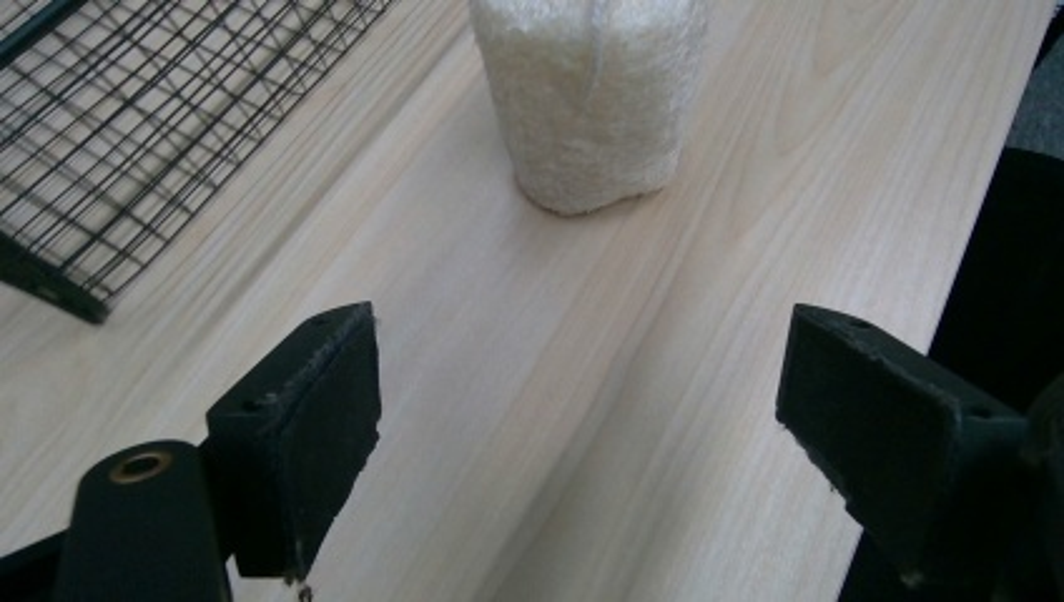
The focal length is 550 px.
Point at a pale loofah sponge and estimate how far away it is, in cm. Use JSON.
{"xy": [593, 61], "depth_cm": 12.5}
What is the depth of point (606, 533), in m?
0.159
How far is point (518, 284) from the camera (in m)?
0.188
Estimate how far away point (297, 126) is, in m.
0.219
